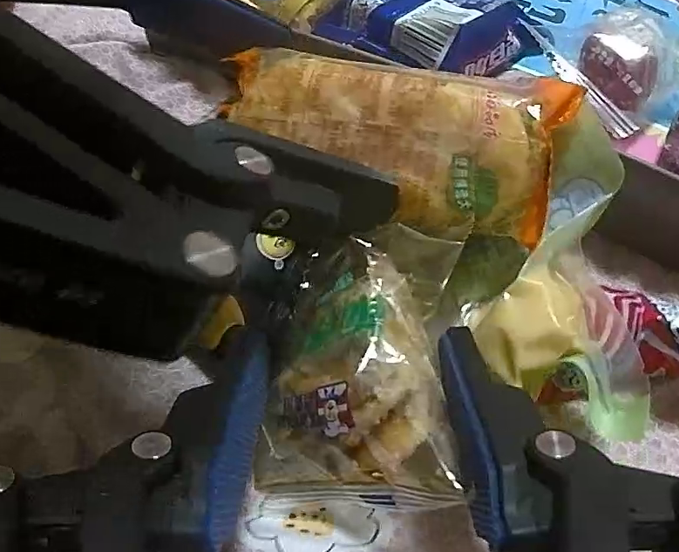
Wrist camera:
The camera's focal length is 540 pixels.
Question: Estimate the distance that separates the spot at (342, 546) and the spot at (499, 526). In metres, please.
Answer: 0.056 m

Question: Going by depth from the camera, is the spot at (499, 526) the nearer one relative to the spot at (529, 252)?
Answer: yes

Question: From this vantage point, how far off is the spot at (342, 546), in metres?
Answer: 0.114 m

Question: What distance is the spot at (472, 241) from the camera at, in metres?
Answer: 0.126 m

